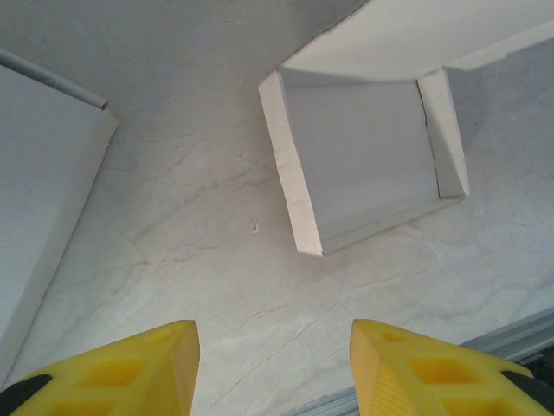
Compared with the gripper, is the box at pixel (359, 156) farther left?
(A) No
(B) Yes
(A) No
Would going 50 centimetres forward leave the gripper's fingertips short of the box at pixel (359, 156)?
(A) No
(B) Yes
(A) No
